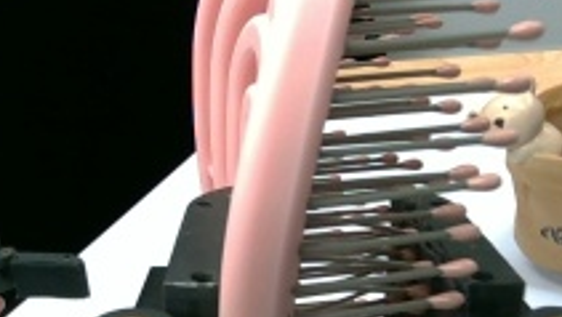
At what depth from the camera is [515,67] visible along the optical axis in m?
0.52

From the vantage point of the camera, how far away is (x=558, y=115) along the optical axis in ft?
0.97

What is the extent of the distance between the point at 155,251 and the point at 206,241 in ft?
1.41

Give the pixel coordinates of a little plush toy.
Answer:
[510,121]

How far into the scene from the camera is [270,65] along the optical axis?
64 mm

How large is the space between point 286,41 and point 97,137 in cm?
140.6

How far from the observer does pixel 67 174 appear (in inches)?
52.98

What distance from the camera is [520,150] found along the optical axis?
259mm

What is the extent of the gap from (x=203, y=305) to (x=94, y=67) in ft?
4.56

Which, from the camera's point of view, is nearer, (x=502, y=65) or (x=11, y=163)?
(x=502, y=65)

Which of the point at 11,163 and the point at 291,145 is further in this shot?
the point at 11,163

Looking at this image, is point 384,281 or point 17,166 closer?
point 384,281

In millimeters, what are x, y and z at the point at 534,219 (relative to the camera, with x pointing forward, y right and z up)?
(277, 121, -29)

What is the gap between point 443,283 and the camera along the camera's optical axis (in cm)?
7.9

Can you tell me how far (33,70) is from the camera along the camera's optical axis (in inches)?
49.63

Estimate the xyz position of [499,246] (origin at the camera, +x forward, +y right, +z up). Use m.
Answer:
(0.328, 0.124, -0.050)

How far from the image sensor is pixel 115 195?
1.46 meters

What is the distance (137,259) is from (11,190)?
86.8 centimetres
